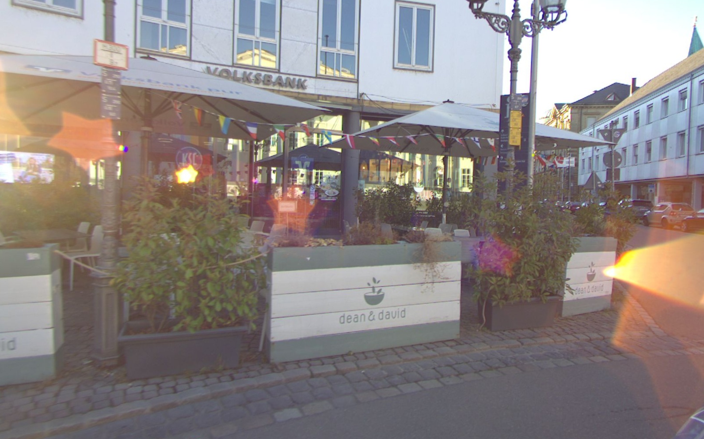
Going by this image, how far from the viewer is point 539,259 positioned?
16.2 ft

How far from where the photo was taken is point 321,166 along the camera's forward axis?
2012cm

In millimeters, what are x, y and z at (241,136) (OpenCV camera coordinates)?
(-2385, -1715, 9385)

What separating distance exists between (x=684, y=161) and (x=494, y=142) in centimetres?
3946

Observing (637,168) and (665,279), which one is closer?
(665,279)

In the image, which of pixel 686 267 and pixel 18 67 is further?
pixel 686 267

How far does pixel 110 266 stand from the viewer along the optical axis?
365cm

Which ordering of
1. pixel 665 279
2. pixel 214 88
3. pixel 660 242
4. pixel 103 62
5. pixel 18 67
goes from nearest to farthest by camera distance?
pixel 103 62 < pixel 18 67 < pixel 214 88 < pixel 665 279 < pixel 660 242

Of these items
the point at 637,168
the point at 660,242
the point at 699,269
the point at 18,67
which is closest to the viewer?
the point at 18,67

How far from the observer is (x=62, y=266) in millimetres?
3616

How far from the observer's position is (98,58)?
3.49 m

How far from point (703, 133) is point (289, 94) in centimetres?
4044

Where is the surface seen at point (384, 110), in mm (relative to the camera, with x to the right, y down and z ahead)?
(980, -3173, 13051)

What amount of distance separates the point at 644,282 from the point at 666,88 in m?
41.5

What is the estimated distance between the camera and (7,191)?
6.98 metres

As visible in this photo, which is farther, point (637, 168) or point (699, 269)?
point (637, 168)

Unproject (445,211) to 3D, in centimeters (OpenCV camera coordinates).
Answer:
(198, -17, 924)

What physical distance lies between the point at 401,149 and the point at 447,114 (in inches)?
149

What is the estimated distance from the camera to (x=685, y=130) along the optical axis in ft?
121

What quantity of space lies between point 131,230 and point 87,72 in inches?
99.6

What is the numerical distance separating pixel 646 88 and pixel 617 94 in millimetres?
24156

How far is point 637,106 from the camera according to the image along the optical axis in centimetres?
4638

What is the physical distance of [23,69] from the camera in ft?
14.3
